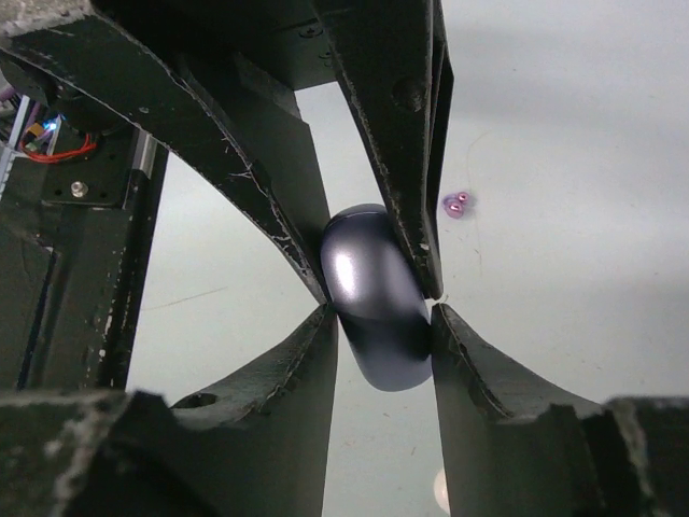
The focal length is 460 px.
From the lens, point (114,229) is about 44.4 centimeters away.
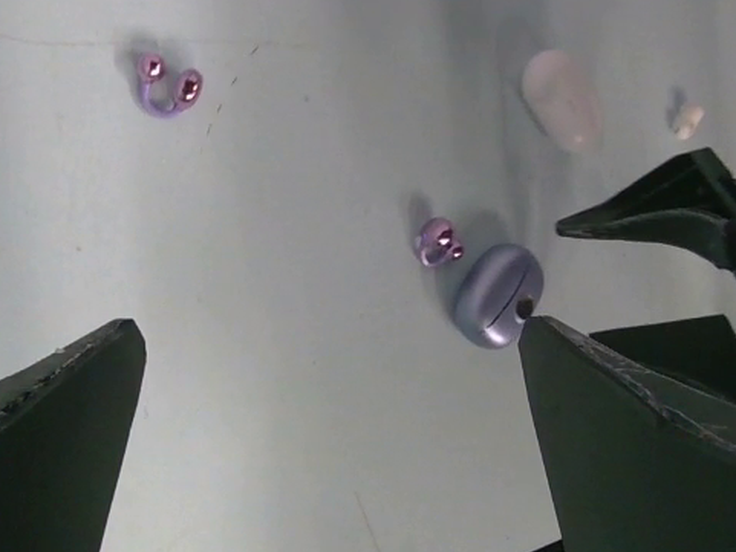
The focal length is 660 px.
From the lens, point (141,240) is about 28.6 centimeters away.
